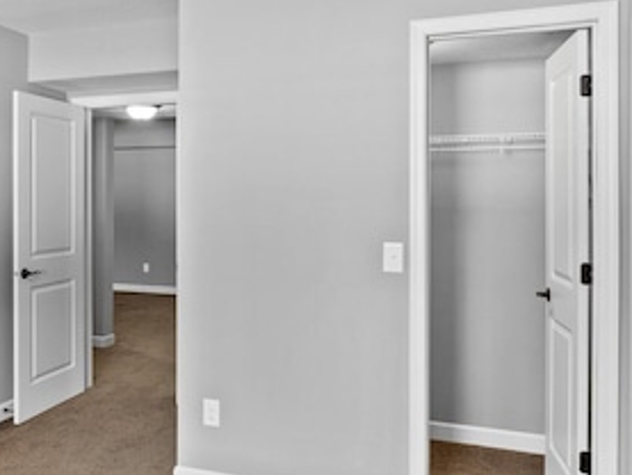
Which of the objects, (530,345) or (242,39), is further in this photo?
(530,345)

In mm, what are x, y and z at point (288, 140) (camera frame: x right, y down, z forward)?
(-139, -436, 2911)

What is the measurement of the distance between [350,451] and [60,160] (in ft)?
8.40

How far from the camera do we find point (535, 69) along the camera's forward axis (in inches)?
151

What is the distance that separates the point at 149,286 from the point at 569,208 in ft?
24.2

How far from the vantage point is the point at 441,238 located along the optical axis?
4010 millimetres

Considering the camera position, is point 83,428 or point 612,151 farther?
point 83,428

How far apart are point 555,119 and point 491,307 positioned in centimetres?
126

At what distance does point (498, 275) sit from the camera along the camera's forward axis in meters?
3.96

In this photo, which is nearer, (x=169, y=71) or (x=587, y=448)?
(x=587, y=448)

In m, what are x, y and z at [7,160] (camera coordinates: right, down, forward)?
(-1.96, -0.49, 3.84)

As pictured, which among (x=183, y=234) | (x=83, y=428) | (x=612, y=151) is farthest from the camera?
(x=83, y=428)

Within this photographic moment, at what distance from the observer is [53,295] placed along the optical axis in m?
4.04

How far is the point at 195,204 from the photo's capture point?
302 cm

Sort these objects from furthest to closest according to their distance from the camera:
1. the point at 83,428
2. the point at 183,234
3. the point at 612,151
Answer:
1. the point at 83,428
2. the point at 183,234
3. the point at 612,151

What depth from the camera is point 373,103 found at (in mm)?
2824

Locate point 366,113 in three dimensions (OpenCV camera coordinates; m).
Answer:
(0.19, -0.53, 2.83)

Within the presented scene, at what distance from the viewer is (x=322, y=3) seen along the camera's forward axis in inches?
112

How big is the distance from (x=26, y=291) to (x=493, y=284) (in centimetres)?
273

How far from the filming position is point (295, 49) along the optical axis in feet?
9.46

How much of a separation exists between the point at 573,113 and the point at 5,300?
327 cm

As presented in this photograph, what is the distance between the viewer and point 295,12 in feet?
9.46

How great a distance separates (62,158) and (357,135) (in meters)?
2.22
